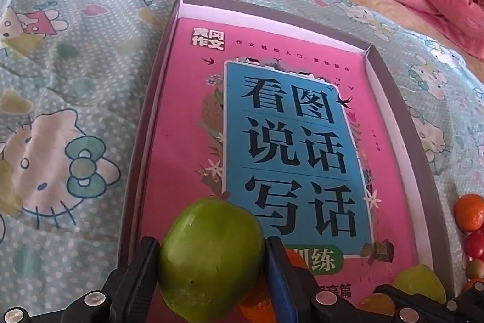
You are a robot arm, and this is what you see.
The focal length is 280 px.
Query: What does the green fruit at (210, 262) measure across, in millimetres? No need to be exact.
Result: about 40 mm
